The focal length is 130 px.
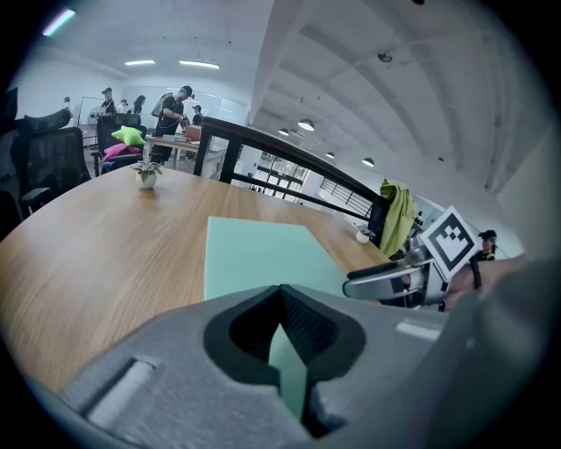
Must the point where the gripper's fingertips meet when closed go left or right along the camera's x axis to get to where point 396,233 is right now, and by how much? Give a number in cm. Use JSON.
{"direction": "right", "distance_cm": 89.7}

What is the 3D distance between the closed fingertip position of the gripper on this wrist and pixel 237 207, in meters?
0.332

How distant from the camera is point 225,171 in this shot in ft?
2.023

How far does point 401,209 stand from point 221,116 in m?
5.337

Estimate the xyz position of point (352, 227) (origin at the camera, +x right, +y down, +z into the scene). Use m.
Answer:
(0.426, 0.040, 0.707)

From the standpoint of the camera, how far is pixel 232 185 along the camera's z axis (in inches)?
22.06

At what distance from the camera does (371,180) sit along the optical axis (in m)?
5.408

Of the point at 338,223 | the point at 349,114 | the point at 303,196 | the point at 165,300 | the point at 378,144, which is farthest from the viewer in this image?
the point at 378,144

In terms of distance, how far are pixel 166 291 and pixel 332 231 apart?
536 mm

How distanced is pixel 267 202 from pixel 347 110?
512.6cm

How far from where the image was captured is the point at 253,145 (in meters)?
0.579

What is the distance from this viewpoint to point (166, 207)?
0.257 metres

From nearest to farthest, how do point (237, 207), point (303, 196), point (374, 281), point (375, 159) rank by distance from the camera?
point (374, 281)
point (237, 207)
point (303, 196)
point (375, 159)

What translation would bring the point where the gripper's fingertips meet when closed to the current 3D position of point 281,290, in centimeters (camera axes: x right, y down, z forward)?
(-0.6, 0.2, -1.2)

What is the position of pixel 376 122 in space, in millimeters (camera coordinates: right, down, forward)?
(3248, -3290, 3206)

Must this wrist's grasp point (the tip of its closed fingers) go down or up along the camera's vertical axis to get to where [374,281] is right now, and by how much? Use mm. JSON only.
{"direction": "down", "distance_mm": 25}

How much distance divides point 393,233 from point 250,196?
1.052 m

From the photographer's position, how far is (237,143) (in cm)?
56.1

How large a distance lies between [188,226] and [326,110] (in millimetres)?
5712

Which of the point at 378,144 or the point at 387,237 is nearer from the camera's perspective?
the point at 387,237

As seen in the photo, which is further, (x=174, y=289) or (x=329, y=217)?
(x=329, y=217)

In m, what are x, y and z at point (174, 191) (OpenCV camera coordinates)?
(-0.311, -0.087, 0.330)

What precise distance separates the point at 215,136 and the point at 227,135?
6.1cm

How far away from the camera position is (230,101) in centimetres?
340.5

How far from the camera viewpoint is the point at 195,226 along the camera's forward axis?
0.249 metres

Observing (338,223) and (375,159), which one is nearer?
(338,223)

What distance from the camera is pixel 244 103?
11.614ft
